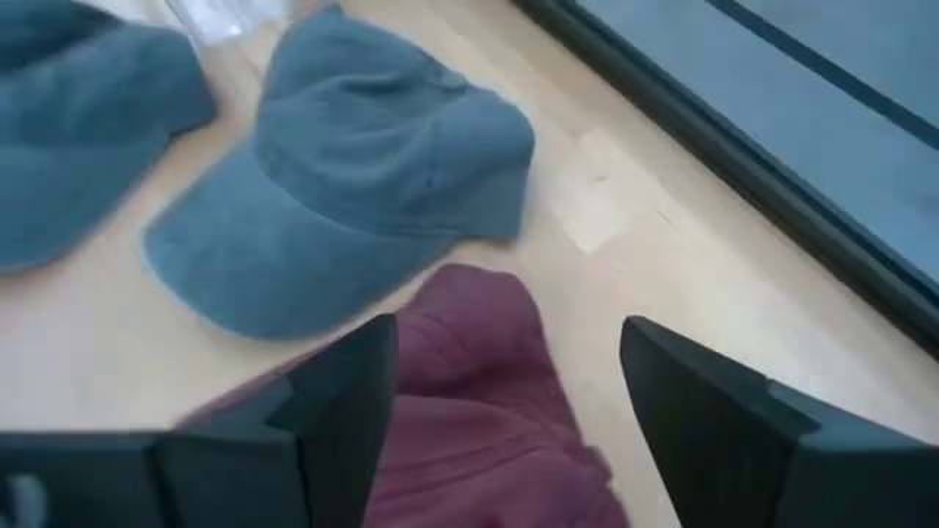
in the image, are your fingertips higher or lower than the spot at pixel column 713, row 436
higher

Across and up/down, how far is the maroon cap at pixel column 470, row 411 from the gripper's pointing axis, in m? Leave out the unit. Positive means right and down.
-0.01, 0.07

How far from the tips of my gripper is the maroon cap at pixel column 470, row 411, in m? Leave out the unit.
0.09

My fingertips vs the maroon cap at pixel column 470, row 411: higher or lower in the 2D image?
higher

